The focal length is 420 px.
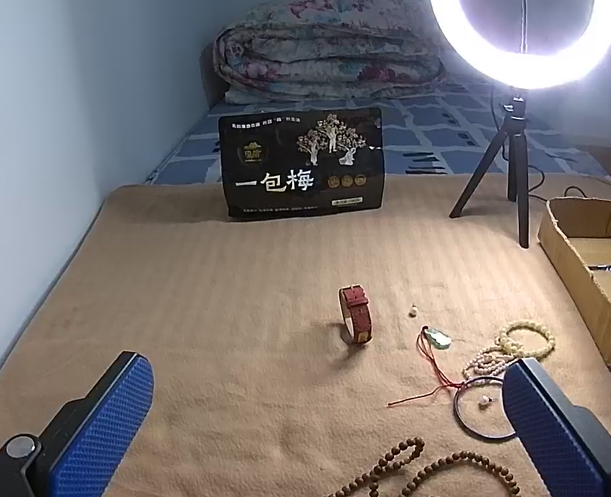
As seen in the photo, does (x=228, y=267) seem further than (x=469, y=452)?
Yes

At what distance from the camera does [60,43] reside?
500 millimetres

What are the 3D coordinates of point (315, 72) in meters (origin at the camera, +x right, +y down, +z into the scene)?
(0.026, -0.526, 1.190)

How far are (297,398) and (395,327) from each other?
132mm

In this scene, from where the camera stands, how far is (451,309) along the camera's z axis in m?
0.445

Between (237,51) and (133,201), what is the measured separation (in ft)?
2.246

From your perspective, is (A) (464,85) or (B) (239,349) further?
(A) (464,85)

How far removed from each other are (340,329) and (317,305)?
0.148 feet

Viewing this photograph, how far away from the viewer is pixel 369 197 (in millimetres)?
626

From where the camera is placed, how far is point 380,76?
1.199 meters

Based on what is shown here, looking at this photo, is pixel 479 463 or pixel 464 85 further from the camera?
pixel 464 85

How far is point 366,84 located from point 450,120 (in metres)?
0.312

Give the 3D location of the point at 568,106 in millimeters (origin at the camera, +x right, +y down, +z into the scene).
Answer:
(1256, -677, 1650)

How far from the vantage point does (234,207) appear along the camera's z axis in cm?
61.3

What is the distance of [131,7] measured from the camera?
0.699m

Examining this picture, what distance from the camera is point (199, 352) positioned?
0.414m

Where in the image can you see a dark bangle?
(480, 413)

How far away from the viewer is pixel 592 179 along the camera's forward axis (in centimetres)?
70.0

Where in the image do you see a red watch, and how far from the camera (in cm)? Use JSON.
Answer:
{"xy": [355, 315], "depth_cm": 38.8}

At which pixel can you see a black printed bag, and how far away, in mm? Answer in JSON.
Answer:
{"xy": [302, 164], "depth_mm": 598}

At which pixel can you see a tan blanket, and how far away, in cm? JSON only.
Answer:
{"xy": [220, 423], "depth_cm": 34.3}

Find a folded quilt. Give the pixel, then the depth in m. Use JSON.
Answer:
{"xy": [330, 46], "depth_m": 1.151}
